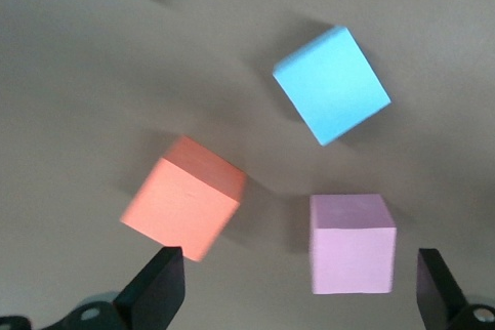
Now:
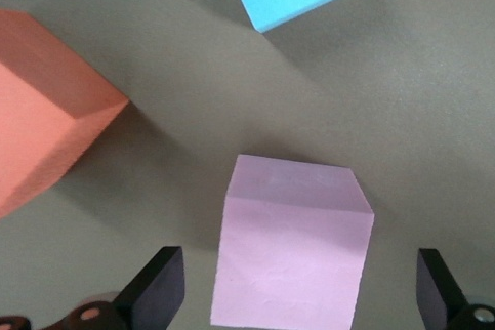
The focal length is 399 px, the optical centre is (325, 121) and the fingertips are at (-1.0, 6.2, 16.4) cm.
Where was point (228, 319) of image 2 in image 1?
[324, 290]
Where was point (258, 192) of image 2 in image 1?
[330, 222]
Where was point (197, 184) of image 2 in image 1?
[289, 215]
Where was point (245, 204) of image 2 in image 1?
[325, 231]
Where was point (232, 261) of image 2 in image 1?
[322, 260]
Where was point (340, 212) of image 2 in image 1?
[376, 229]
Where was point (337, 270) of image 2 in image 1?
[378, 259]
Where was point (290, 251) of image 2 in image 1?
[352, 253]
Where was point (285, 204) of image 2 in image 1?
[346, 228]
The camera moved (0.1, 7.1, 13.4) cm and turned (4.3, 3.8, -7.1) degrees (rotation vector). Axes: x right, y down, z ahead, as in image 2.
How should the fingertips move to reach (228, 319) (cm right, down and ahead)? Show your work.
In image 1: (324, 290)
Lens distortion: small
With the camera's turn undone = (324, 290) rotated by (-4.3, -3.8, 7.1) degrees = (273, 324)
Shift in x = 273 - 228 = 45 px
Pixels from centre = 273 - 325 = -52 px
Depth = (focal length · move right - pixels from centre · move ahead) / shift = (399 · 0.1 - (-52) · 13.4) / 45 = (39.9 - (-696.8)) / 45 = 736.7 / 45 = 16.4 cm
Right of the camera = (x - centre x) · depth / focal length = (228 - 325) · 16.4 / 399 = -4.0 cm
Down from the camera = (y - centre y) · depth / focal length = (319 - 121) · 16.4 / 399 = 8.1 cm
From the fingertips = (right, down, depth) - fingertips = (-4.0, 8.1, 16.4) - (-1.0, 6.2, 16.4) = (-3.0, 1.9, 0.0) cm
Between the fingers? no
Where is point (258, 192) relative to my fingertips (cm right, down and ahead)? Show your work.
In image 1: (330, 222)
Lens distortion: small
With the camera's turn undone = (330, 222) rotated by (-4.3, -3.8, 7.1) degrees = (289, 253)
Shift in y = 253 - 192 = 61 px
Pixels from centre = 253 - 121 = 132 px
Depth = (focal length · move down - pixels from centre · move ahead) / shift = (399 · 7.1 - 132 · 13.4) / 61 = (2832.9 - 1768.8) / 61 = 1064.1 / 61 = 17.4 cm
Right of the camera = (x - centre x) · depth / focal length = (258 - 325) · 17.4 / 399 = -2.9 cm
Down from the camera = (y - centre y) · depth / focal length = (192 - 121) · 17.4 / 399 = 3.1 cm
From the fingertips = (right, down, depth) - fingertips = (-2.9, 3.1, 17.4) - (-1.0, 6.2, 16.4) = (-1.9, -3.1, 1.0) cm
Between the fingers? no
